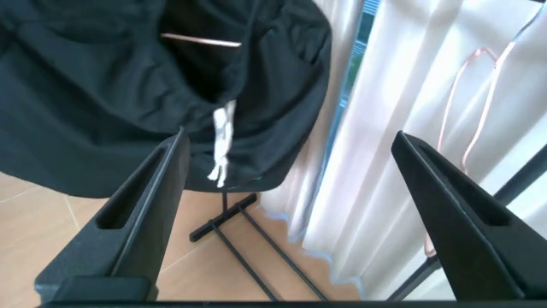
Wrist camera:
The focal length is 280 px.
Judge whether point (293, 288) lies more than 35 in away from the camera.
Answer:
yes
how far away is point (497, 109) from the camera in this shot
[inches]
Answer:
20 in
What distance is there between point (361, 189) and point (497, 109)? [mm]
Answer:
485 mm
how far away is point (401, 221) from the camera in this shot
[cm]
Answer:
89 cm
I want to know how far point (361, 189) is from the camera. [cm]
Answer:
93 cm
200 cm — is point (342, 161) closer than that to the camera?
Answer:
yes
